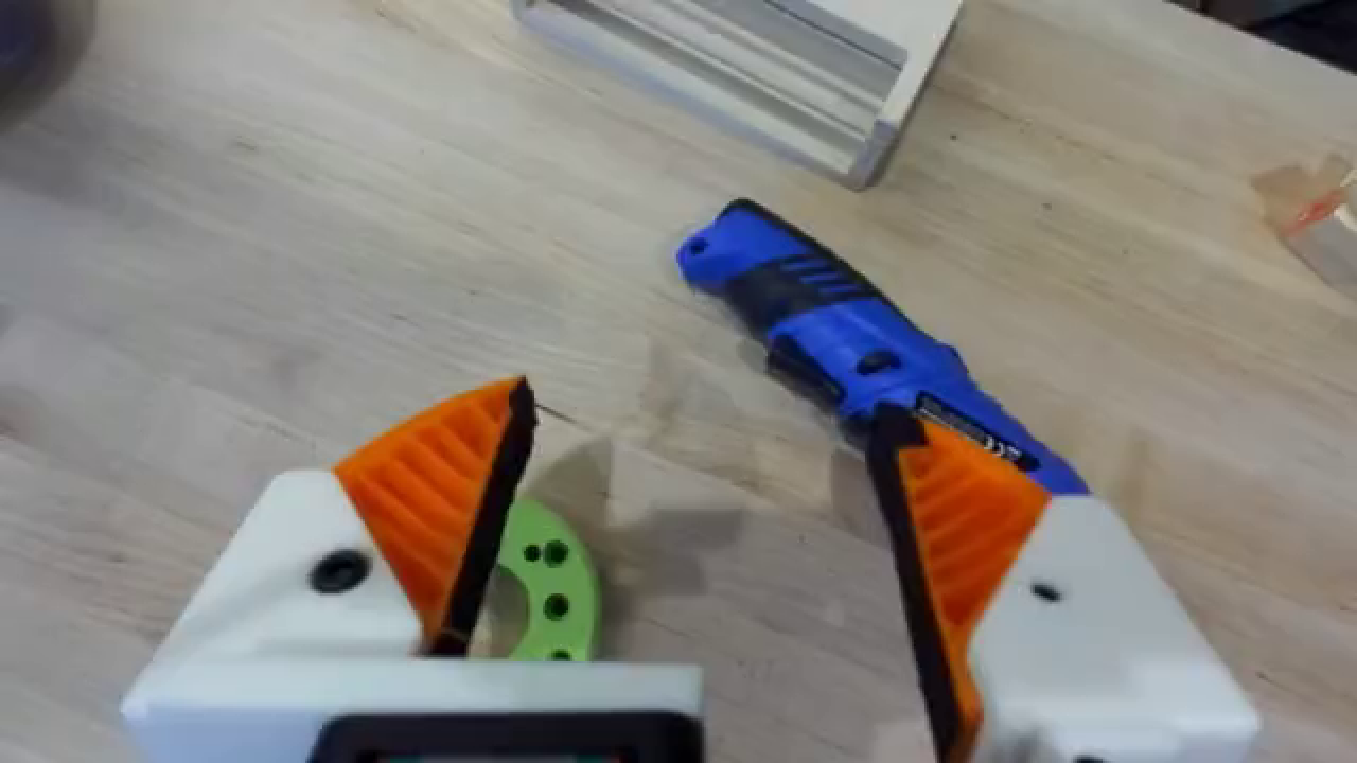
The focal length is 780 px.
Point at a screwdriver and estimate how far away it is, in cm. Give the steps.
Location: (861, 338)
Endpoints: (839, 420), (918, 329)
Apparent size = sqrt((918 - 839)^2 + (420 - 329)^2) = 121 px
Actual size: about 4.7 cm
Distance = focal length * actual size / apparent size = 780 * 4.7 / 121 = 30.3 cm
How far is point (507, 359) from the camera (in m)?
0.323
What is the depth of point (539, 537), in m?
0.287
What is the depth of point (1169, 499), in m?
0.329
